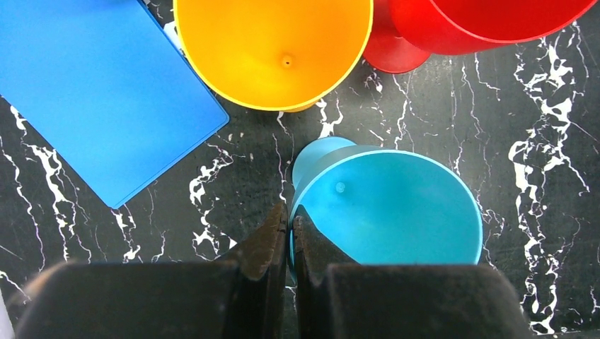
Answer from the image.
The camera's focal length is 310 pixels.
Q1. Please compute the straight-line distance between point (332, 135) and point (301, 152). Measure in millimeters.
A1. Around 35 millimeters.

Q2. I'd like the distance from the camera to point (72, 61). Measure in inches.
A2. About 11.2 inches.

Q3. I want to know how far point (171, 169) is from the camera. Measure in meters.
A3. The depth is 0.310 meters.

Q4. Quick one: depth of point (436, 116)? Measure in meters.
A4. I'd estimate 0.292 meters.

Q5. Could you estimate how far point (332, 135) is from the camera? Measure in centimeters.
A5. It's about 29.8 centimeters away.

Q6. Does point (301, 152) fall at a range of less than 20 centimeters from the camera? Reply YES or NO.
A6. NO

